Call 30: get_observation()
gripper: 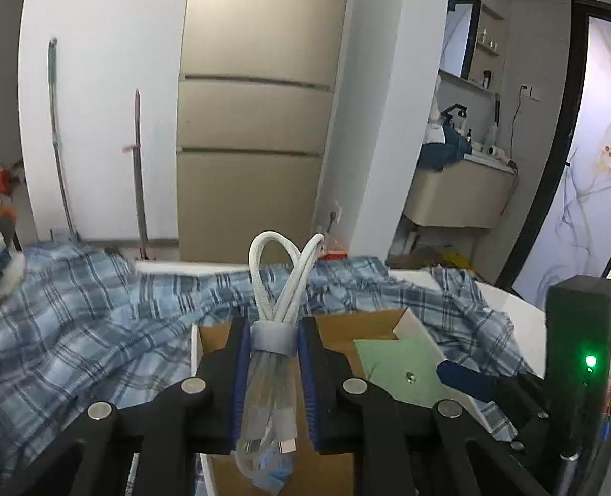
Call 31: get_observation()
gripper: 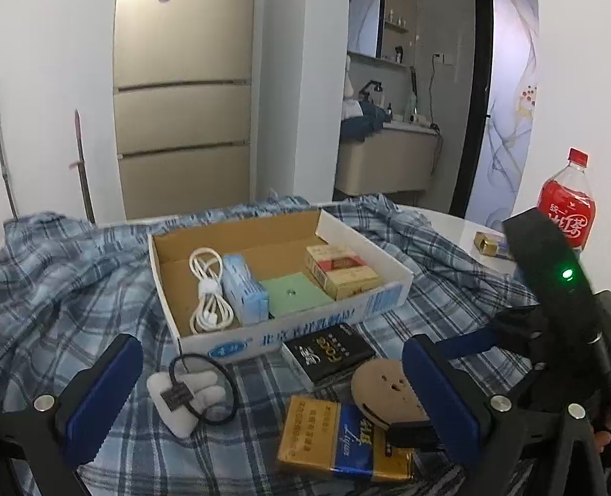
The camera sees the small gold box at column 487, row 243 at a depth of 46.9 centimetres.
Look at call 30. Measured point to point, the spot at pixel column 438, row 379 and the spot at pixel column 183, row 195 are 101.8 centimetres apart.
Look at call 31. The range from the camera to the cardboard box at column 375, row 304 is 30.0 centimetres.
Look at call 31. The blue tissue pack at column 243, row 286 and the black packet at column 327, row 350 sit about 8.8 centimetres from each other.
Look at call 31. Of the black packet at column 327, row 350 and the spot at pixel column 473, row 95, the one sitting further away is the spot at pixel column 473, row 95.
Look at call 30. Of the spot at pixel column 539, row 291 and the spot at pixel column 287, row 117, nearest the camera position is the spot at pixel column 287, row 117.
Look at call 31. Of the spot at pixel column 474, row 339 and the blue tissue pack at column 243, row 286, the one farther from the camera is the blue tissue pack at column 243, row 286.
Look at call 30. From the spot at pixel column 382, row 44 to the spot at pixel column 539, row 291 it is 173.9 centimetres.
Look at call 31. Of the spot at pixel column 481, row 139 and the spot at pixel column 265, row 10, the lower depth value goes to the spot at pixel column 265, row 10.
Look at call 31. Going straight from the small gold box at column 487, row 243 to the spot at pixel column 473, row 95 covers 179.1 centimetres.
